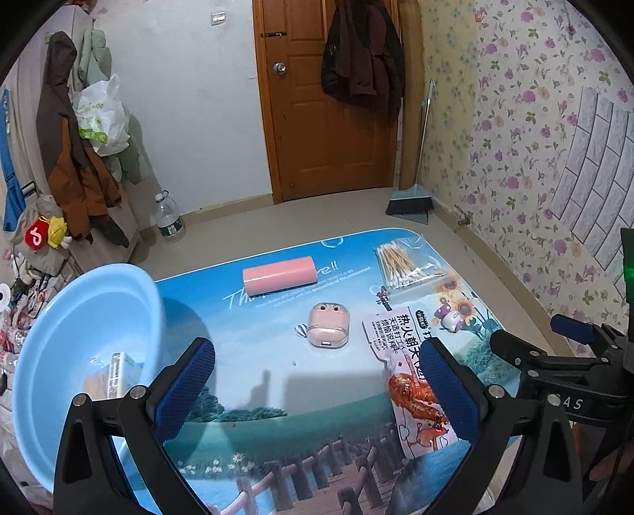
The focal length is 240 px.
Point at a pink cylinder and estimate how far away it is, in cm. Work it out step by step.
Pixel: (279, 275)
Opposite edges: (243, 284), (315, 269)
Span in pixels = √((315 − 243)² + (284 − 269)²) = 74 px
True span ≈ 8.7 cm
Depth = focal length × true span / span in pixels = 240 × 8.7 / 74 = 28.2 cm
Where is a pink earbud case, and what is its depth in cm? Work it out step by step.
Pixel: (328, 324)
Opposite edges: (306, 323), (349, 327)
Span in pixels = √((349 − 306)² + (327 − 323)²) = 43 px
True span ≈ 4.2 cm
Depth = focal length × true span / span in pixels = 240 × 4.2 / 43 = 23.4 cm
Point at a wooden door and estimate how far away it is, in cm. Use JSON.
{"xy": [328, 103], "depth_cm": 122.2}
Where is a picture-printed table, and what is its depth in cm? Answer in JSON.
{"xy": [253, 368], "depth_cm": 21.9}
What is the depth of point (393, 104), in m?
1.18
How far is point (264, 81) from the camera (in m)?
1.04
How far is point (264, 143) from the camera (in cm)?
131.3
